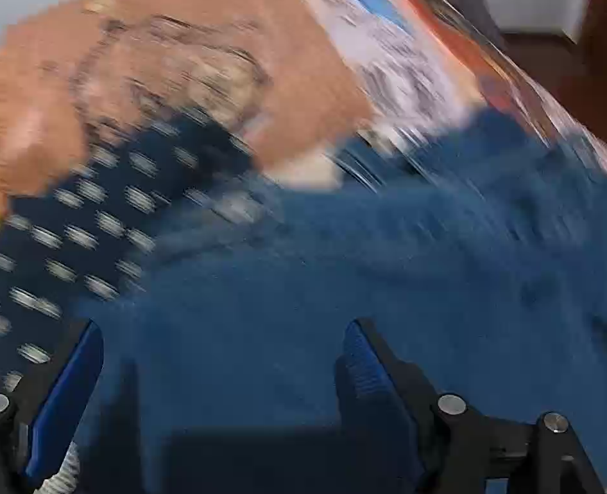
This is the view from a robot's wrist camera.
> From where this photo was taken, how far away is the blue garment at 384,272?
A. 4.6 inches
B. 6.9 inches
B
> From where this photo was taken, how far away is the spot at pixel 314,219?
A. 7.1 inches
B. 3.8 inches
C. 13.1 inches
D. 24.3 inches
A
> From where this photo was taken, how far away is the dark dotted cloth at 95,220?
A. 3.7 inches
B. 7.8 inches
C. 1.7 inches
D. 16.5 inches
B
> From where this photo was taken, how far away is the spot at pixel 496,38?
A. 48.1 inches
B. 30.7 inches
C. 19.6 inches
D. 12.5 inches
A
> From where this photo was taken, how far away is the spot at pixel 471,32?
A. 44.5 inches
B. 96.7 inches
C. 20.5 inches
C
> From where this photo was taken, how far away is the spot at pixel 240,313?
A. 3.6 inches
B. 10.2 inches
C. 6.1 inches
C
